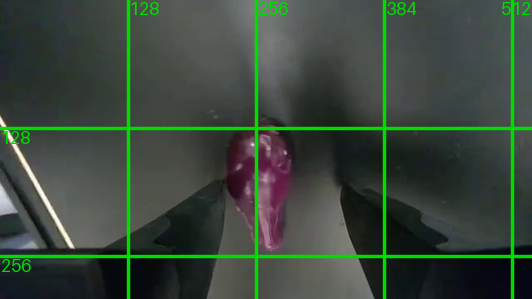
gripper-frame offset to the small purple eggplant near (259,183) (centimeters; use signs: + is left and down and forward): [1.2, -0.8, -0.6]
